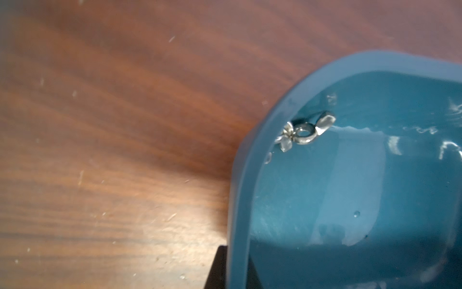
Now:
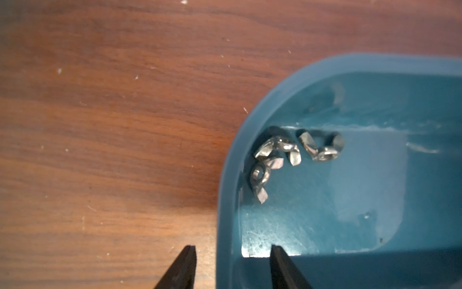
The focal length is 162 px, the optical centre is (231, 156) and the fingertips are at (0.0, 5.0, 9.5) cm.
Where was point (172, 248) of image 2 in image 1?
[173, 215]
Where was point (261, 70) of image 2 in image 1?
[285, 71]
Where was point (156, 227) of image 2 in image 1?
[161, 194]
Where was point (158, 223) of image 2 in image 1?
[163, 191]
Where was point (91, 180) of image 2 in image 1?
[99, 134]
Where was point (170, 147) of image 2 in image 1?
[191, 120]
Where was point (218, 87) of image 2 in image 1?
[247, 76]
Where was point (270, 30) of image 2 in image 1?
[300, 39]
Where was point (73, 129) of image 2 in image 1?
[87, 72]
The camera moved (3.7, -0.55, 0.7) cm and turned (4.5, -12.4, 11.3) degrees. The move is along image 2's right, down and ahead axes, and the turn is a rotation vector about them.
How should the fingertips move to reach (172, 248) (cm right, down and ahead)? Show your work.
Same point in image 1: (173, 215)
Lens distortion: small
Corrected for the turn = (173, 215) rotated by (-4.5, 12.4, -11.3) degrees = (222, 234)
Disparity in x = 222 - 172 = 50 px
Pixels from centre = 222 - 231 = -9 px
Depth = (focal length * move right - pixels from centre * move ahead) / disparity = (162 * 3.7 - (-9) * 0.7) / 50 = (599.4 - (-6.3)) / 50 = 605.7 / 50 = 12.1 cm
Right of the camera: about -4.4 cm
Down from the camera: about 6.4 cm
From the fingertips = (right, down, depth) - fingertips = (-4.4, 6.4, 12.1) - (0.0, 5.0, 9.5) = (-4.4, 1.4, 2.6) cm
Between the fingers? no
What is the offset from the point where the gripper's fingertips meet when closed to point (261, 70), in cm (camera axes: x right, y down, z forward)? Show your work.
Same point in image 1: (285, 71)
Lens distortion: small
Corrected for the turn = (285, 71) rotated by (-4.5, 12.4, -11.3) degrees = (306, 67)
Disparity in x = 306 - 261 = 45 px
Pixels from centre = 306 - 231 = 75 px
Depth = (focal length * move right - pixels from centre * move ahead) / disparity = (162 * 3.7 - 75 * 0.7) / 45 = (599.4 - 52.5) / 45 = 546.9 / 45 = 12.2 cm
Right of the camera: about 2.2 cm
Down from the camera: about -6.0 cm
From the fingertips = (right, down, depth) - fingertips = (2.2, -6.0, 12.2) - (0.0, 5.0, 9.5) = (2.2, -11.0, 2.7) cm
Between the fingers? no
